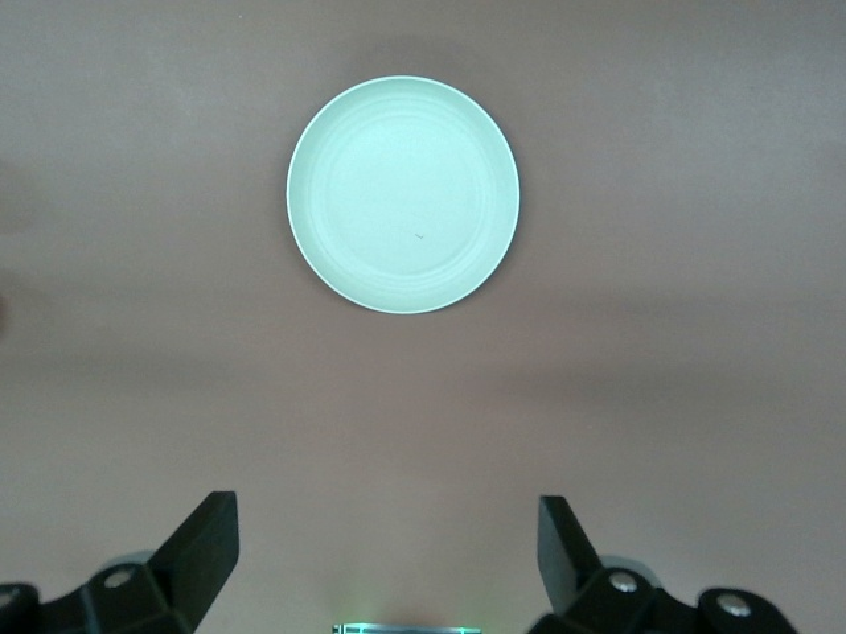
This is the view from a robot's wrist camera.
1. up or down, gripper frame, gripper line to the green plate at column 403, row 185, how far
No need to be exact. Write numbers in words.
fifteen centimetres up
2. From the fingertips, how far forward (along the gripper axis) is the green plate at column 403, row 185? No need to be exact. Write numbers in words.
thirty-seven centimetres
